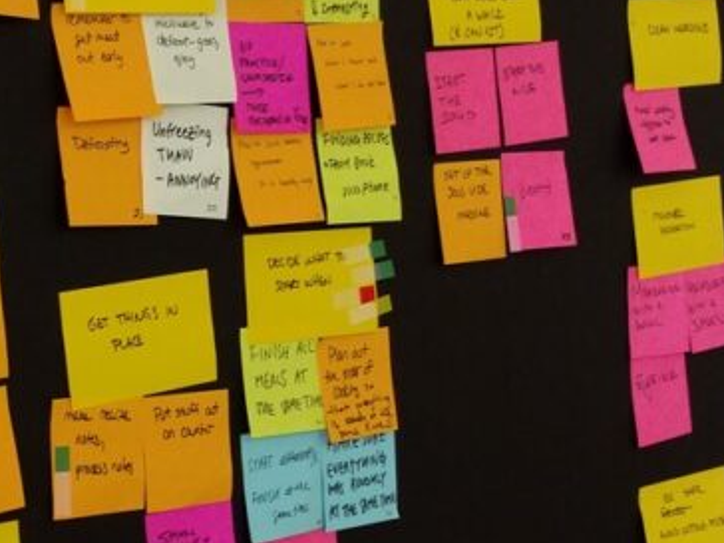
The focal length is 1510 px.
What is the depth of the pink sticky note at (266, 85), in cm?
105.1
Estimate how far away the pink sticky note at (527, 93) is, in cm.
118.8
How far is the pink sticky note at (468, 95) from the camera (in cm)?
114.7
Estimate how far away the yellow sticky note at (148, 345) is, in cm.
100.0
